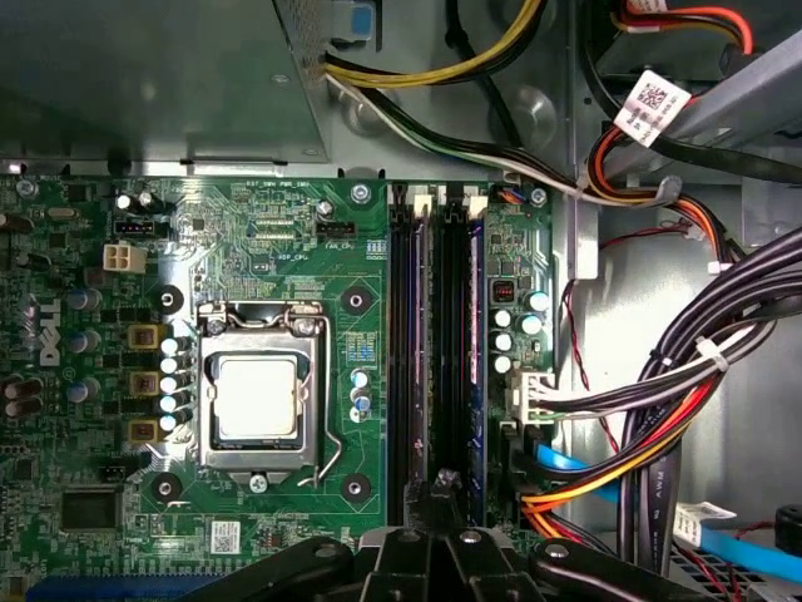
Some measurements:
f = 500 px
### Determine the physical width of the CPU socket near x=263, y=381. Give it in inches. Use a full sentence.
The span of the CPU socket near x=263, y=381 from edge to edge is 2.0 inches.

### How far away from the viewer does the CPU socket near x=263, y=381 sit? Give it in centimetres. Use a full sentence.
Looking through the camera, the CPU socket near x=263, y=381 is about 19.3 centimetres away.

